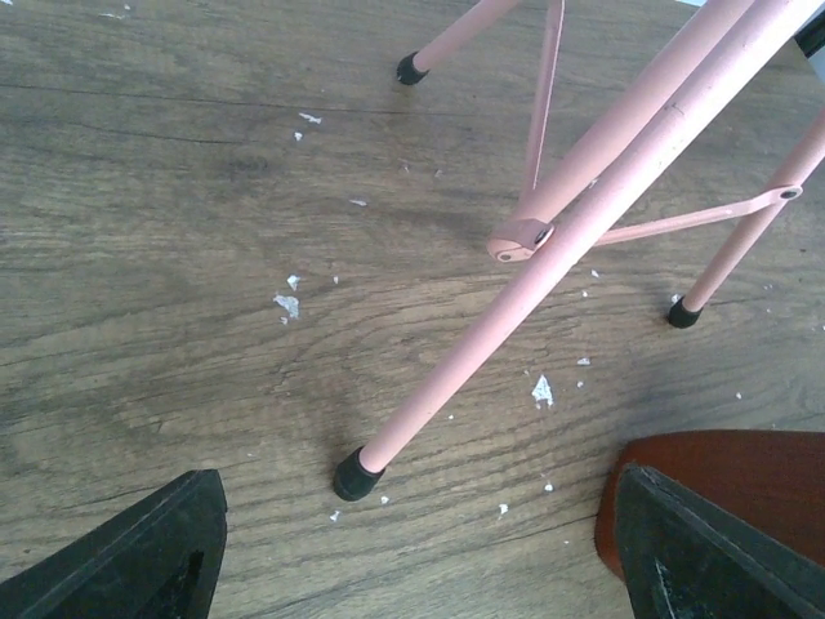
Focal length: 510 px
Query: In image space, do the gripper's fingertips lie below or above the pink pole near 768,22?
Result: Below
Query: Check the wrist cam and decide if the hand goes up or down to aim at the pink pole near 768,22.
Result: Up
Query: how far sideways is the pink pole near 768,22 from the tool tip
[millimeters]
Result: 88 millimetres to the right
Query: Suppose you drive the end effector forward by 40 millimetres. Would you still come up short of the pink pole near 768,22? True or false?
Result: True
